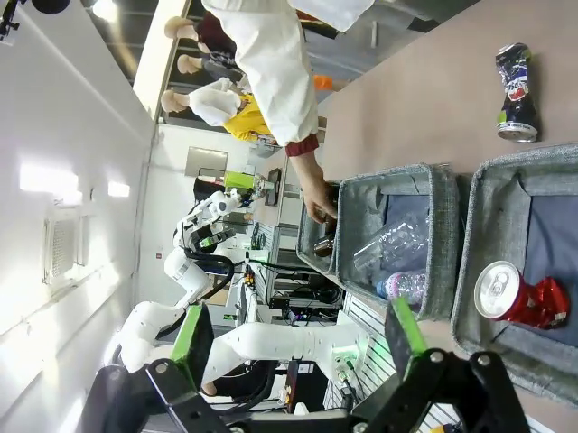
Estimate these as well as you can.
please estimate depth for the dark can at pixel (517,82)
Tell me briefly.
The z-distance from the camera to the dark can at pixel (517,82) is 306 mm.
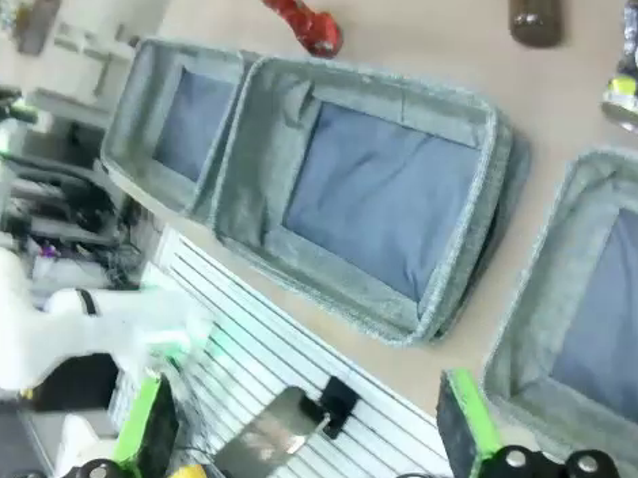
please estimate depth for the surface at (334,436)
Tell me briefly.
The z-distance from the camera to the surface at (334,436) is 681 mm.
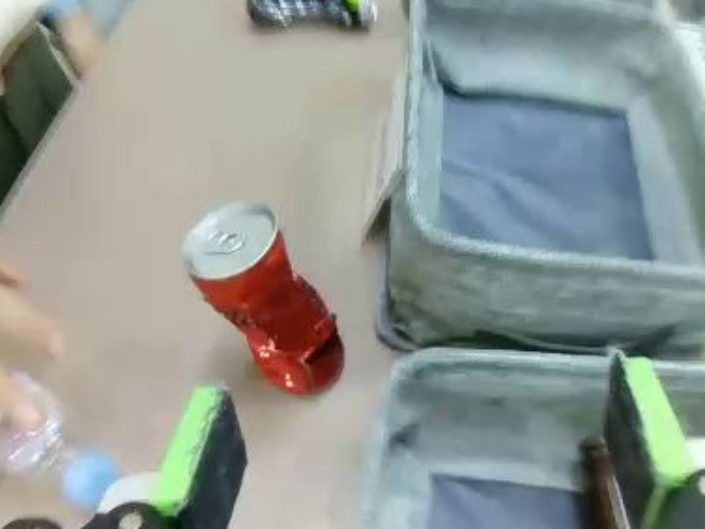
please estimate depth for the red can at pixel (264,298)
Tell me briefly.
The z-distance from the camera to the red can at pixel (264,298) is 334 mm.
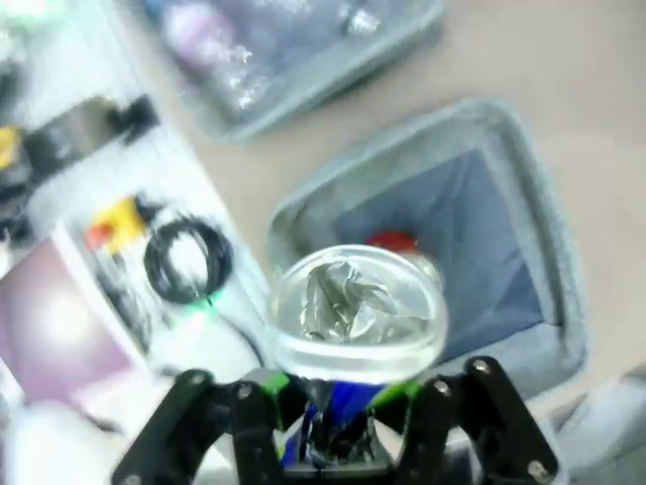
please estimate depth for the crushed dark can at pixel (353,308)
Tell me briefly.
The z-distance from the camera to the crushed dark can at pixel (353,308) is 130 mm.
